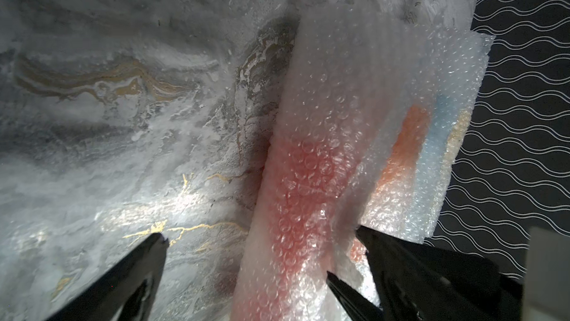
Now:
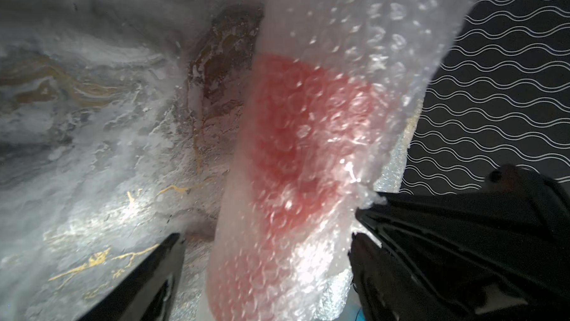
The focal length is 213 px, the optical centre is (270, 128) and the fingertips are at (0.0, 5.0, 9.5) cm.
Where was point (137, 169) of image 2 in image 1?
[191, 156]
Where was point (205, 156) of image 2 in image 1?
[246, 151]
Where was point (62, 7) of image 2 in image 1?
[150, 23]
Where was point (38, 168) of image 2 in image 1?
[124, 146]
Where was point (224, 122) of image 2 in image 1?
[263, 121]
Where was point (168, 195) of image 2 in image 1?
[213, 182]
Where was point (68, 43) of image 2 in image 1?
[151, 50]
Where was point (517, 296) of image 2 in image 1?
out of view
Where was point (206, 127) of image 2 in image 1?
[248, 125]
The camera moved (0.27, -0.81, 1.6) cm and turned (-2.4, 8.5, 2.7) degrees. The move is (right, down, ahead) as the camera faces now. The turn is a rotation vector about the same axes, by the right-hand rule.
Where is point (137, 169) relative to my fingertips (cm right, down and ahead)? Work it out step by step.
Same point in image 1: (191, 156)
Lens distortion: small
With the camera's turn undone = (191, 156) rotated by (2.4, -8.5, -2.7) degrees = (155, 153)
Parallax in x = 155 - 137 = 18 px
Pixels from centre = 155 - 270 = -115 px
Depth = (focal length × move right - pixels from centre × move ahead) / parallax = (213 × 0.27 - (-115) × 1.6) / 18 = (57.51 - (-184)) / 18 = 241.51 / 18 = 13.4 cm
Right of the camera ≈ -8.4 cm
Down from the camera ≈ 2.4 cm
From the fingertips = (right, down, depth) - fingertips = (-8.4, 2.4, 13.4) - (0.0, 5.0, 9.5) = (-8.4, -2.6, 3.9) cm
Would closing now pinch that exact spot? no
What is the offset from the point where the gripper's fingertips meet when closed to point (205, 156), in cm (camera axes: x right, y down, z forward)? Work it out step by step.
Same point in image 1: (246, 151)
Lens distortion: small
With the camera's turn undone = (246, 151) rotated by (2.4, -8.5, -2.7) degrees = (214, 144)
Parallax in y = 144 - 156 = -12 px
Pixels from centre = 144 - 128 = 16 px
Depth = (focal length × move down - pixels from centre × move ahead) / parallax = (213 × (-0.81) - 16 × 1.6) / (-12) = (-172.53 - 25.6) / (-12) = -198.13 / (-12) = 16.5 cm
Right of the camera = (x - centre x) × depth / focal length = (205 - 270) × 16.5 / 213 = -5.0 cm
Down from the camera = (y - centre y) × depth / focal length = (156 - 128) × 16.5 / 213 = 2.2 cm
From the fingertips = (right, down, depth) - fingertips = (-5.0, 2.2, 16.5) - (0.0, 5.0, 9.5) = (-5.0, -2.8, 7.0) cm
Would closing now pinch that exact spot? no
